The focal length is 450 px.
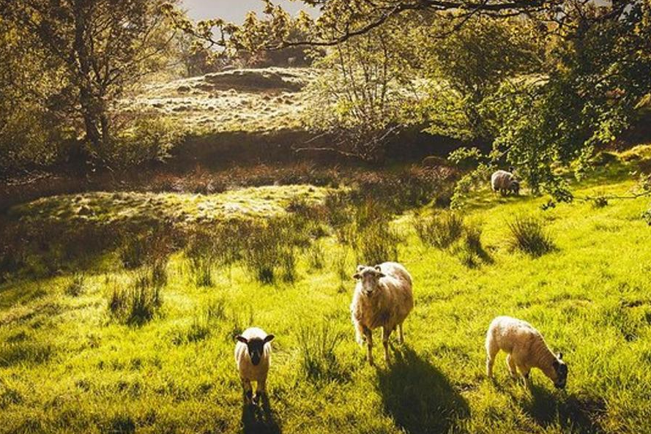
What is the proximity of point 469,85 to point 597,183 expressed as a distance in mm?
8987

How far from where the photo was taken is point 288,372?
637 centimetres

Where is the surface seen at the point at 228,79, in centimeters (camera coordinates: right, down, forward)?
(-1085, -1558, 5028)

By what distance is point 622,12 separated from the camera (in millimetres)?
5849

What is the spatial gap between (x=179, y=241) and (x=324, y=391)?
9.85 m

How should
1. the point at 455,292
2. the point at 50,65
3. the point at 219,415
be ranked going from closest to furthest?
the point at 219,415, the point at 455,292, the point at 50,65

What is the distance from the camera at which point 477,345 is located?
21.2ft

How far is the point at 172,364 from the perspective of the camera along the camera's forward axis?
6838mm

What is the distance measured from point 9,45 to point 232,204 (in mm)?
10878

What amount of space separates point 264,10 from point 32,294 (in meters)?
8.64

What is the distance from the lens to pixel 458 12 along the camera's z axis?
7.58 metres

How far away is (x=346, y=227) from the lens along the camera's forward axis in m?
14.1

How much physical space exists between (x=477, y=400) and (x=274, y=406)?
8.02ft

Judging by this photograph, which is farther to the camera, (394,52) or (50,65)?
(394,52)

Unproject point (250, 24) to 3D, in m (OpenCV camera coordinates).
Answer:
(-1.18, -3.03, 6.94)

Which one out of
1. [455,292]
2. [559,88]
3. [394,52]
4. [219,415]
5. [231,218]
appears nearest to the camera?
[559,88]

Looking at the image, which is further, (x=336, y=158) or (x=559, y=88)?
(x=336, y=158)

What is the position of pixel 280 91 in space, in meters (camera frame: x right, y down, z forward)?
(-4.78, -13.44, 47.26)

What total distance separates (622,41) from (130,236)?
1414cm

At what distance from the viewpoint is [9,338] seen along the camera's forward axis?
8.36 metres

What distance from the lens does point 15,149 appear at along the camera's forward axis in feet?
57.1

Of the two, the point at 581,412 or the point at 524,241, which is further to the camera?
the point at 524,241

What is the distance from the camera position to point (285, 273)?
10.5 metres
